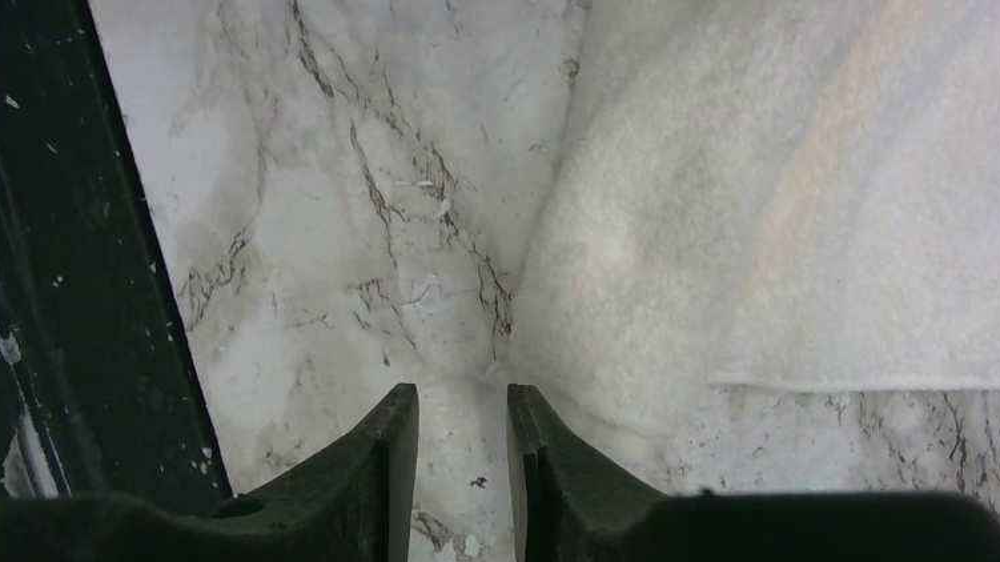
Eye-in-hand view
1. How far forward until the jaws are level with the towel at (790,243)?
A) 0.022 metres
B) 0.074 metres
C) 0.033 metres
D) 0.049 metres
D) 0.049 metres
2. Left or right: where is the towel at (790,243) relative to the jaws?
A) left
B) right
B) right
